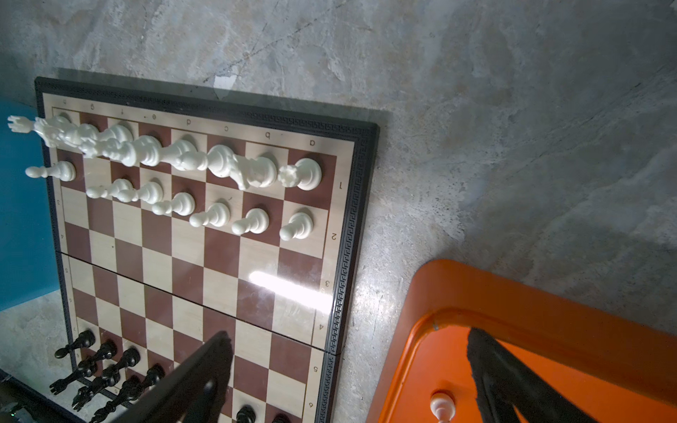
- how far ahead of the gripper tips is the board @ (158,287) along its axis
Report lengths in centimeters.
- roughly 9.0 centimeters
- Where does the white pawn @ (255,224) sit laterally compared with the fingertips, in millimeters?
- 58 millimeters left
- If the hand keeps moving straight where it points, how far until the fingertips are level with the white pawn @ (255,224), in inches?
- roughly 2.8 inches
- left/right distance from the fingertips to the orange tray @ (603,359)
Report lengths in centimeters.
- 9.6 centimeters right
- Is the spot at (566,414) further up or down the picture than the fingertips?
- down
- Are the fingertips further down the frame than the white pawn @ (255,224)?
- yes
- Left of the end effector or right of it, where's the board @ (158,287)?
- left
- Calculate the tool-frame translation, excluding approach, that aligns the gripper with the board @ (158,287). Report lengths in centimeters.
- 15.6 centimeters left, 5.7 centimeters down
